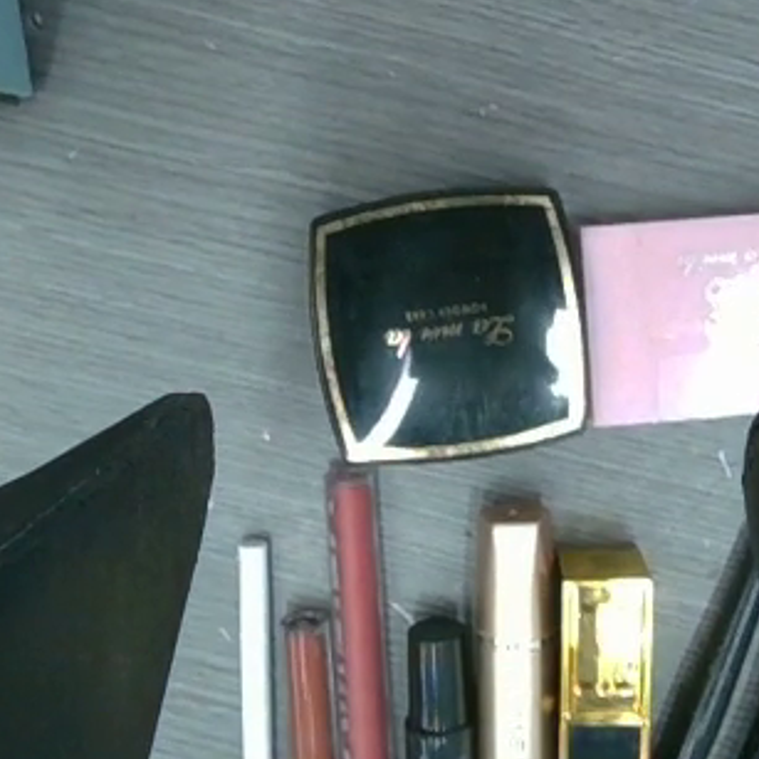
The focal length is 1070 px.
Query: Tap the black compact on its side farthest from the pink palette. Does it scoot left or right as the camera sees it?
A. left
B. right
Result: B
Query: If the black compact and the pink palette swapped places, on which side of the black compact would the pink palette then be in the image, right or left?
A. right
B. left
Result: B
